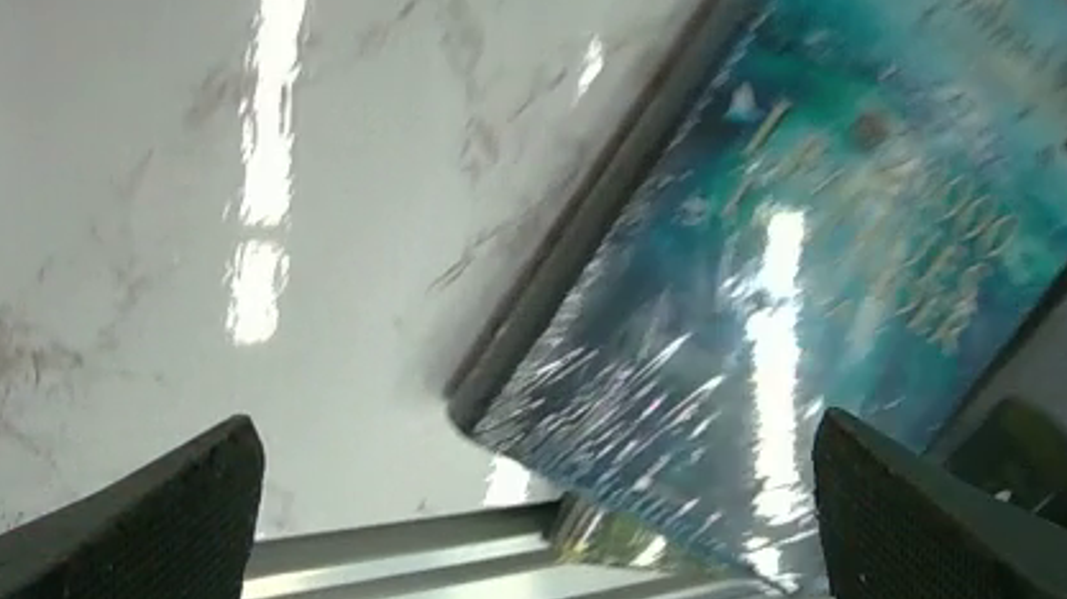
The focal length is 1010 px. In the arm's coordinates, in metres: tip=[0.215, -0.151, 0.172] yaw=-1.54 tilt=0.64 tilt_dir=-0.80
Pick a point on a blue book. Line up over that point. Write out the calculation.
Blue book: pixel (843, 198)
Spot straight below the gripper: (262, 160)
Offset right in the picture ≈ 0.168 m
Offset up in the picture ≈ -0.027 m
Picture right, in the arm's axes = (cos(yaw), sin(yaw)) = (cos(-1.54), sin(-1.54)) = (0.031, -1.000)
Picture up, in the arm's axes = (-sin(yaw), cos(yaw)) = (1.000, 0.031)
Move = offset right · picture right + offset up · picture up = 0.168 · (0.031, -1.000) + (-0.027) · (1.000, 0.031) = (-0.022, -0.169) m
Target = tip + move = (0.215, -0.151) + (-0.022, -0.169) = (0.193, -0.320) m
Length of the move = √((-0.022)² + (-0.169)²) = 0.170 m
Lined up to begin with (within 0.02 m)? 0.170 ≥ 0.02, so no
